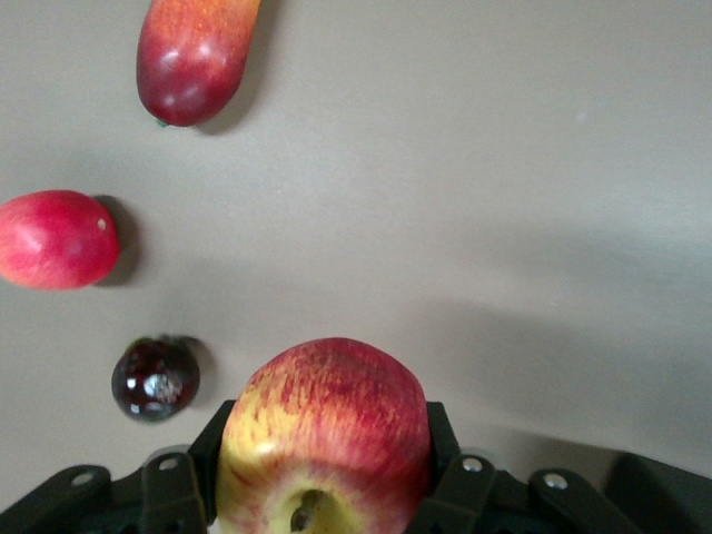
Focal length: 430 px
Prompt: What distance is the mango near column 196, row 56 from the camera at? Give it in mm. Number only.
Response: 263

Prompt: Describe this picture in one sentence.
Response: An apple sits between the jaws of a black gripper, with three other fruits lying on a plain surface to the left.

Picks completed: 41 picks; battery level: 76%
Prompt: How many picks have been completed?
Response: 41 picks have been completed.

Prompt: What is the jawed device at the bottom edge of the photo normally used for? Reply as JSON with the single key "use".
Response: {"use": "gripping and holding objects"}

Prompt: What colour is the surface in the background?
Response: Plain grey

